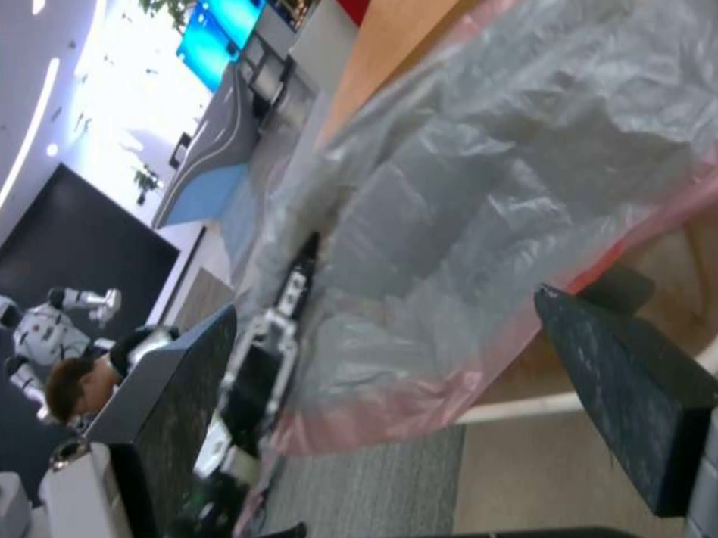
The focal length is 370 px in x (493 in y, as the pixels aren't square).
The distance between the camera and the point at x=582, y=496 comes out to 502 millimeters.
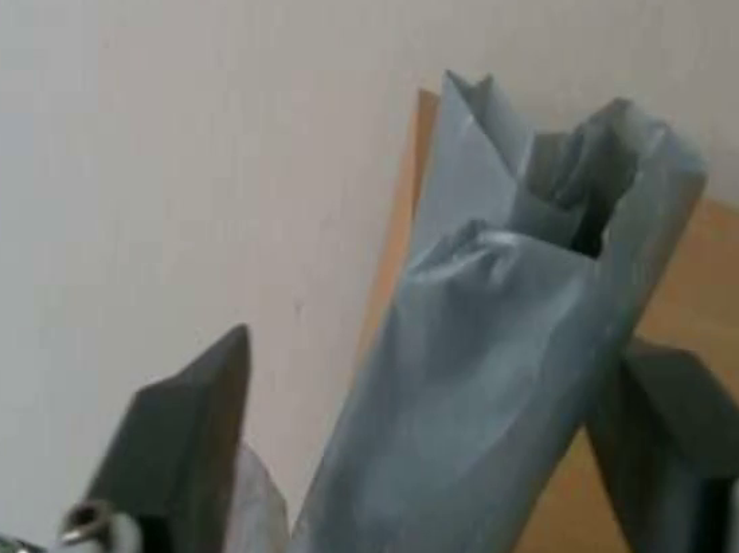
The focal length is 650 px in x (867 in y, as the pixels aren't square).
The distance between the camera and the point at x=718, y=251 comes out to 358 millimeters.
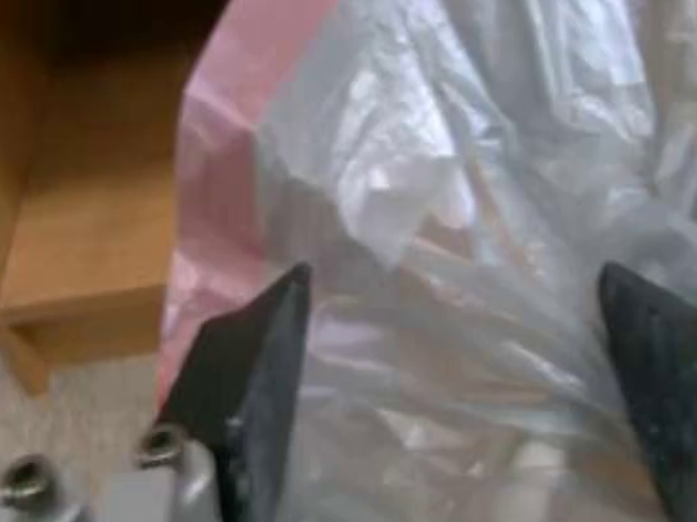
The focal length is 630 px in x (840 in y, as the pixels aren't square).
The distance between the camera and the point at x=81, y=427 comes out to 434 millimeters.
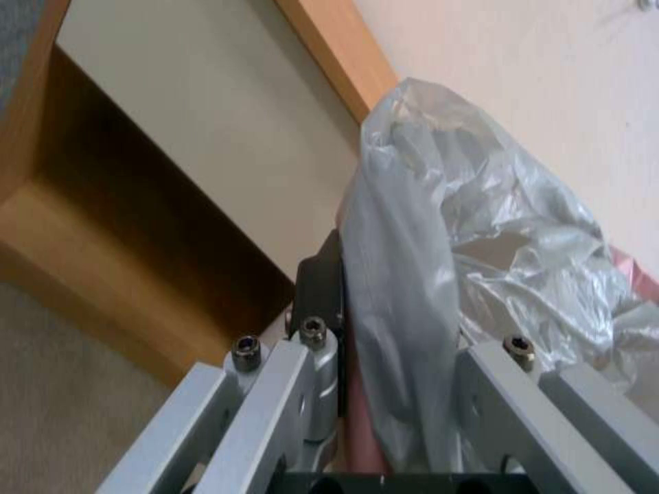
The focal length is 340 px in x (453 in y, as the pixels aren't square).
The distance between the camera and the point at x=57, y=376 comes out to 405 millimeters.
